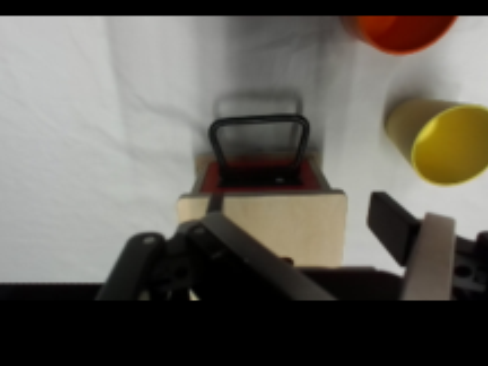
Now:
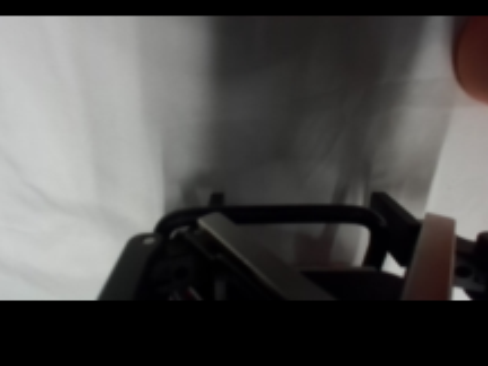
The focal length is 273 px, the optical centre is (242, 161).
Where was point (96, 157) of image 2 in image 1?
[169, 79]
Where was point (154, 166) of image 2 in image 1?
[198, 83]
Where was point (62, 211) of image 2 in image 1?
[151, 111]
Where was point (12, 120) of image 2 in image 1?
[130, 62]
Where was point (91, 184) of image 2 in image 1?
[166, 94]
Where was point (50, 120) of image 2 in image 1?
[148, 61]
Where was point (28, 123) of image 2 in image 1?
[138, 63]
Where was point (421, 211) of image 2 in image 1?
[335, 102]
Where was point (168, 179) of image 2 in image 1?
[205, 90]
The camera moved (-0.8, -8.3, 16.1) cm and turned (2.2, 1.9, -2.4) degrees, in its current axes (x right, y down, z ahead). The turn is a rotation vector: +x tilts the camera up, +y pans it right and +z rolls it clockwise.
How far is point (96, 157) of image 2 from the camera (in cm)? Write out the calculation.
In image 1: (169, 79)
Lens distortion: small
Corrected for the turn = (169, 79) rotated by (-2.2, -1.9, 2.4) degrees = (163, 86)
Disparity in y = 86 - 157 = -71 px
Pixels from centre = 86 - 161 = -75 px
Depth = (focal length × move down - pixels from centre × move ahead) / disparity = (273 × (-8.3) - (-75) × 16.1) / (-71) = (-2265.9 - (-1207.5)) / (-71) = -1058.4 / (-71) = 14.9 cm
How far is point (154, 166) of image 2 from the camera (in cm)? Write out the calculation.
In image 1: (198, 83)
Lens distortion: small
Corrected for the turn = (198, 83) rotated by (-2.2, -1.9, 2.4) degrees = (192, 92)
Disparity in y = 92 - 166 = -74 px
Pixels from centre = 92 - 161 = -69 px
Depth = (focal length × move down - pixels from centre × move ahead) / disparity = (273 × (-8.3) - (-69) × 16.1) / (-74) = (-2265.9 - (-1110.9)) / (-74) = -1155 / (-74) = 15.6 cm
